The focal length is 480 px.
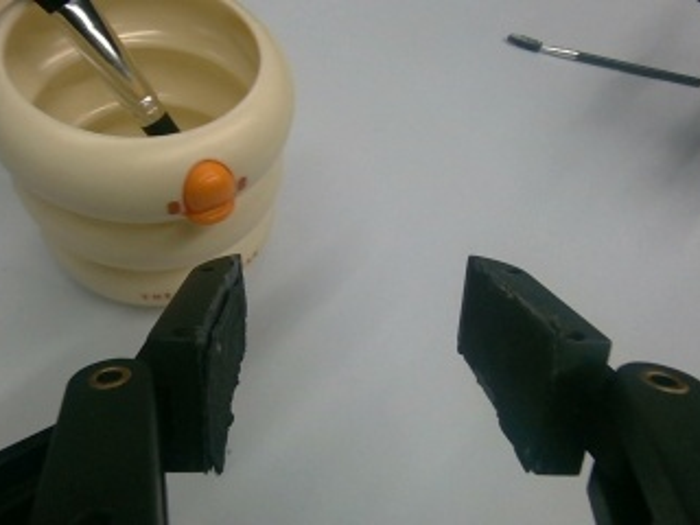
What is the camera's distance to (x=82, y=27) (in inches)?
5.77

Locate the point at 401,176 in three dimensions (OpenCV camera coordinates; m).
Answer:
(0.029, -0.050, 0.280)

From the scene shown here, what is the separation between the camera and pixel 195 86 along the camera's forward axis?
204mm

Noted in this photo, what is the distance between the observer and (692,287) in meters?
0.30

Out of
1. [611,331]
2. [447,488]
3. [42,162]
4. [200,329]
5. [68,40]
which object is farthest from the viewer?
[611,331]

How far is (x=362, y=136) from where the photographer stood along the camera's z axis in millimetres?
287

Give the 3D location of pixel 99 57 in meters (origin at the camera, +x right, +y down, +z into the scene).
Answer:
(-0.085, -0.069, 0.154)

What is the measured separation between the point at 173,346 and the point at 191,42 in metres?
0.16

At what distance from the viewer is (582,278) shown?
0.911 ft

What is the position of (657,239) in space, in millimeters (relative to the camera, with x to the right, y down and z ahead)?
(190, -14, 309)

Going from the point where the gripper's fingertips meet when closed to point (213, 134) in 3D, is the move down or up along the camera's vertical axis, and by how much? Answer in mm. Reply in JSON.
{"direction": "up", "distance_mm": 45}

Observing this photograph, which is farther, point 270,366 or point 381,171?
point 381,171

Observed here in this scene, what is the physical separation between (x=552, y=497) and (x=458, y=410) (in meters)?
0.05

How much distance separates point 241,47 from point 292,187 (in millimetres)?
92

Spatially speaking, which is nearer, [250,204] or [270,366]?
[250,204]

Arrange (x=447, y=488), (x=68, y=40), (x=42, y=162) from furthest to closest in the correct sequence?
1. (x=447, y=488)
2. (x=68, y=40)
3. (x=42, y=162)

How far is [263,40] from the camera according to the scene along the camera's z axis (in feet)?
0.53

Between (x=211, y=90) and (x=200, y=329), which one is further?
(x=211, y=90)

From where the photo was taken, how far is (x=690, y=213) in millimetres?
328

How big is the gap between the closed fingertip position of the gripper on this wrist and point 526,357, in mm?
45

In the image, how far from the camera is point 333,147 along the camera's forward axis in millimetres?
278

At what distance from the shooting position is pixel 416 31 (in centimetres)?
35.2

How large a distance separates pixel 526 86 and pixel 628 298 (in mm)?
166

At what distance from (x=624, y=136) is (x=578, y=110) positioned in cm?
3.7

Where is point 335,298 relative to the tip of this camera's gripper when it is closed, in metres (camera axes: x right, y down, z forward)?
(-0.008, 0.010, 0.117)

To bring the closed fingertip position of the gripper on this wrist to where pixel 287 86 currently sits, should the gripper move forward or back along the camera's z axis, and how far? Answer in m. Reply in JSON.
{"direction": "forward", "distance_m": 0.047}

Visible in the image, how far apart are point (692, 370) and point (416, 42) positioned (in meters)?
0.27
